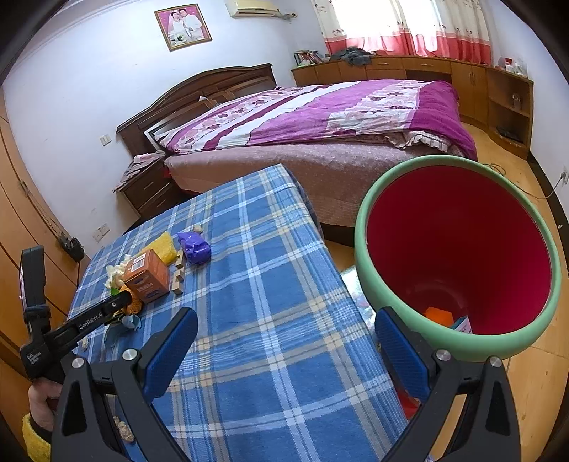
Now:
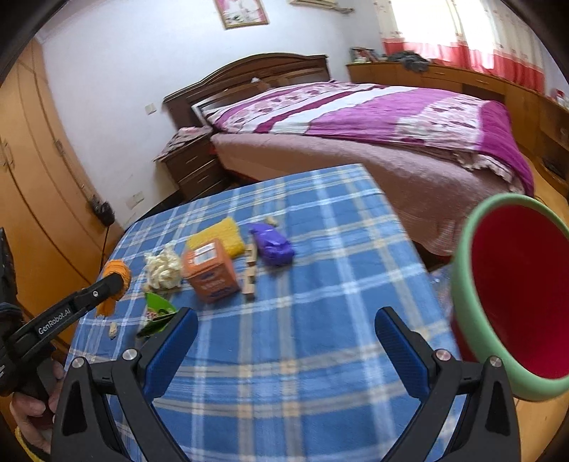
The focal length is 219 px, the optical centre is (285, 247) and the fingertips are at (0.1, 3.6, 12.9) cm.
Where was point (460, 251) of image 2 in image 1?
[357, 220]
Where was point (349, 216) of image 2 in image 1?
[261, 212]
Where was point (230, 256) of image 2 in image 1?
[165, 263]
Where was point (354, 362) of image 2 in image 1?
[253, 334]
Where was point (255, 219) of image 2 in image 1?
[187, 229]
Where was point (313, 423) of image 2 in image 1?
[223, 390]
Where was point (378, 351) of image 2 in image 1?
[274, 322]
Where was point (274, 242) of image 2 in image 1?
[193, 245]
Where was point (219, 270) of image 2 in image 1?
[146, 276]
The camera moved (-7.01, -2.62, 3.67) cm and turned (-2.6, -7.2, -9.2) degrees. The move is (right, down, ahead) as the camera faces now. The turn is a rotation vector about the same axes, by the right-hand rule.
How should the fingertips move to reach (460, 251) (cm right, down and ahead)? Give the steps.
Match in image 1: (357, 220)
Lens distortion: too large to triangulate
Depth: about 16.5 cm
Right of the camera: about 17.3 cm
Down from the camera: about 0.4 cm
From the fingertips = (right, down, depth) - fingertips = (17.3, 0.4, 16.5) - (0.1, 3.6, 12.9) = (17.2, -3.2, 3.6) cm
Between the fingers? no
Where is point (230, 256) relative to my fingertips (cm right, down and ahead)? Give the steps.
Match in image 1: (165, 263)
Lens distortion: too large to triangulate
Depth: about 27.2 cm
Right of the camera: about -7.0 cm
Down from the camera: about 1.2 cm
From the fingertips = (right, down, depth) - fingertips = (-7.0, 1.2, 27.2) - (0.1, 3.6, 12.9) = (-7.1, -2.4, 14.3) cm
Between the fingers? no
